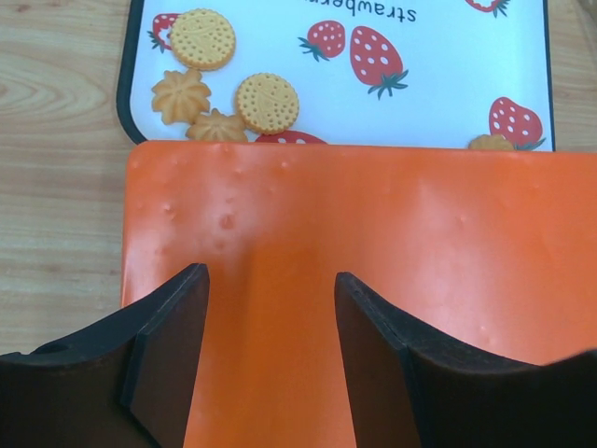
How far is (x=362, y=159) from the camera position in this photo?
21.9 centimetres

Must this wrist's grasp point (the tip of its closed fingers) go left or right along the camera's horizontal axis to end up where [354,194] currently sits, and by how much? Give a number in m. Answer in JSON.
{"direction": "right", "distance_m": 0.040}

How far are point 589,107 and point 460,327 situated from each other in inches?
12.51

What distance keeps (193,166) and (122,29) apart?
6.85 inches

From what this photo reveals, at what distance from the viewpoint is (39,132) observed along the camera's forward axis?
0.877ft

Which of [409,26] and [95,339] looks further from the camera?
[409,26]

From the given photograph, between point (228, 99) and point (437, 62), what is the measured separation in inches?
7.37

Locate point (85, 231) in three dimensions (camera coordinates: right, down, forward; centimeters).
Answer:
(-14.6, 0.5, 26.4)

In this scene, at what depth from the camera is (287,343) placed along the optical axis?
18.5 cm

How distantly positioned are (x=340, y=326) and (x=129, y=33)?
26.4cm

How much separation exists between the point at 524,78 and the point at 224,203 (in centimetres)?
32.2

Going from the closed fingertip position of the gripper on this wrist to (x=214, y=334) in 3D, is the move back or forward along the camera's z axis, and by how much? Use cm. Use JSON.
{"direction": "forward", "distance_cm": 3.2}

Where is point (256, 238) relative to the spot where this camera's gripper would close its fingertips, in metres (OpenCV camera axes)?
(-0.009, -0.013, 0.046)

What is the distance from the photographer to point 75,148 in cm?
27.2

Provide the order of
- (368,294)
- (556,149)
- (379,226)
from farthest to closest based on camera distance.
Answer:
(556,149)
(379,226)
(368,294)

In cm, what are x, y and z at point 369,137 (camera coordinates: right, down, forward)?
(5.6, -6.9, 32.7)

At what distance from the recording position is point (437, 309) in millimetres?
202

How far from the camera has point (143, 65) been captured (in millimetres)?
287

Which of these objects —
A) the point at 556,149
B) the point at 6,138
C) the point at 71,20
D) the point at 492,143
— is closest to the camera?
the point at 6,138

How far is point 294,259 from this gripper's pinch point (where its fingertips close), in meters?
0.05

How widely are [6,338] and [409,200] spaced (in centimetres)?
26.0

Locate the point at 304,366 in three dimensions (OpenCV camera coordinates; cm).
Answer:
(0.3, 6.5, 18.4)

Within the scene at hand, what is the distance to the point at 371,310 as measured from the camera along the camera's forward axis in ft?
0.34

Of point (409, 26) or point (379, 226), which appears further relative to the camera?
point (409, 26)

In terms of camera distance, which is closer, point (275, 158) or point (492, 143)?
point (275, 158)

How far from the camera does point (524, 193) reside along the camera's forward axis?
230mm

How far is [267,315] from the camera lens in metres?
0.19
